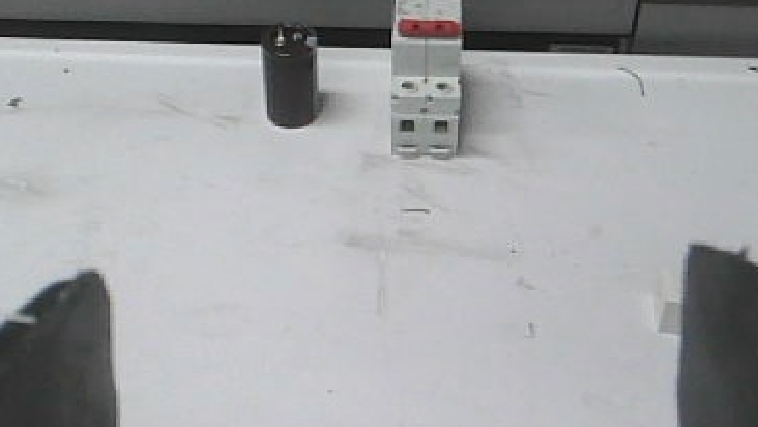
- side-to-side offset of the dark cylinder at column 288, row 44 from fingertips
Give it in cm. Tell me briefly.
- 5.6 cm left, approximately.
- How far in front of the tool tip does the dark cylinder at column 288, row 44 sit along the approach axis, ignoring sideways offset? Give it in cm. Tell me briefly.
- 40.6 cm in the pointing direction.
